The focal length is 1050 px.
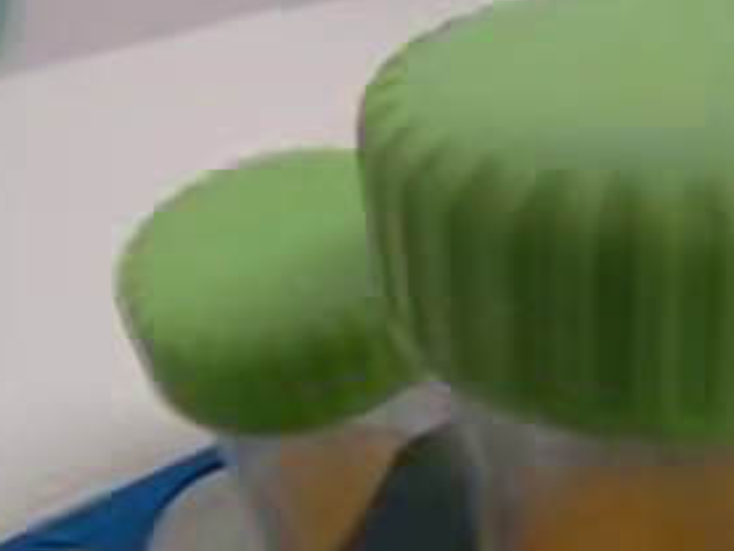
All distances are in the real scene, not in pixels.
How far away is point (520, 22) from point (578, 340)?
2.7 cm

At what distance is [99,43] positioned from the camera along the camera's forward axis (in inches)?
16.20

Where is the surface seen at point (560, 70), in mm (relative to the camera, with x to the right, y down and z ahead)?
(12, -13, 66)

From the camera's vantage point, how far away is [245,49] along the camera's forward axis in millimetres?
389

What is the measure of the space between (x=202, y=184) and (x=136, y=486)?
70mm

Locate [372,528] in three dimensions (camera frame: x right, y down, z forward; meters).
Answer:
(0.001, 0.020, 0.083)

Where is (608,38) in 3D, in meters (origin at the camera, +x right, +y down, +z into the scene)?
(0.016, -0.016, 0.069)

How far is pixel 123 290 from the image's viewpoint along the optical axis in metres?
0.118

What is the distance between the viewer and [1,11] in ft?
1.466

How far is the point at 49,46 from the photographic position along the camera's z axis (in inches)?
16.40

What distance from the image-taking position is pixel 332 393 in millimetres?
103

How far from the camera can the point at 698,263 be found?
0.055 metres

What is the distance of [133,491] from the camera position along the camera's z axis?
0.182m

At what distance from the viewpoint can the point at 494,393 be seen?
0.061 meters
